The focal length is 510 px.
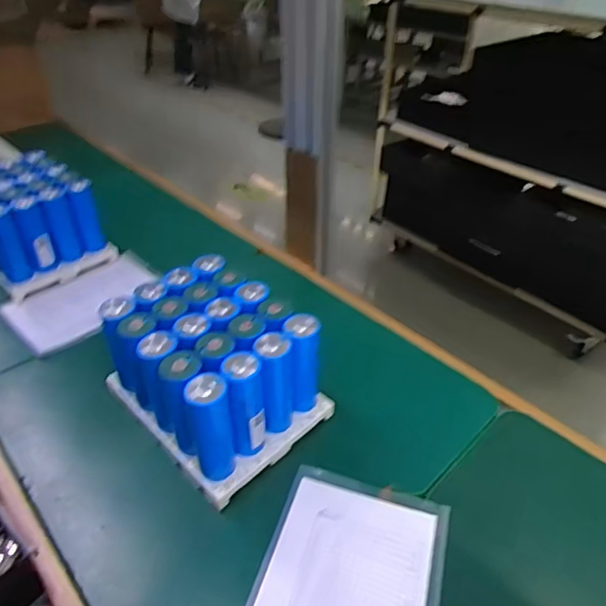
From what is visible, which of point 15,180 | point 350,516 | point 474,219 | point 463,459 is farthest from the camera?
point 474,219

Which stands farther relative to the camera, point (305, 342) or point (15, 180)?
point (15, 180)

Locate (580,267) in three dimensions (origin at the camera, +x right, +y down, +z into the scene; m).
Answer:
(1.023, -0.135, 1.817)

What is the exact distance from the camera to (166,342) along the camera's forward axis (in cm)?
54.1

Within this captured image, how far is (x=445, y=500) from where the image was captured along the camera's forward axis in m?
0.561

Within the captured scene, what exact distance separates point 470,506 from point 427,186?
5.982 ft

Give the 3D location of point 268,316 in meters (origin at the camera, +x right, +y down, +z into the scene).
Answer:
(-0.038, 0.014, 0.581)

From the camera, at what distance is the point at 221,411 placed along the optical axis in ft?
1.668

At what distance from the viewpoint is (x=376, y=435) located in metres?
0.647

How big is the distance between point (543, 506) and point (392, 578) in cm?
19.6

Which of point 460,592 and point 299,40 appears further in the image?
point 299,40

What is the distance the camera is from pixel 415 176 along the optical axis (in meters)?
2.193

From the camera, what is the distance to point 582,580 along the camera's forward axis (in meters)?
0.508

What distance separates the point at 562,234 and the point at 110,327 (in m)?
1.748

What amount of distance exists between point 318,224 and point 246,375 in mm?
411

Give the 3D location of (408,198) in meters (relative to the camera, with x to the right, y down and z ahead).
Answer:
(0.485, -0.482, 2.262)

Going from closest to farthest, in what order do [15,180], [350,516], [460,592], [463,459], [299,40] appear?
[460,592], [350,516], [463,459], [299,40], [15,180]

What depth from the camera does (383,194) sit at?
2320mm

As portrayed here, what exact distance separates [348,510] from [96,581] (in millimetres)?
253

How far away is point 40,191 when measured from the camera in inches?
30.91

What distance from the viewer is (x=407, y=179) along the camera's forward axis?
2.224 meters

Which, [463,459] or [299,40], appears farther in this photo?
[299,40]

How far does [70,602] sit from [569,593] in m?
0.470
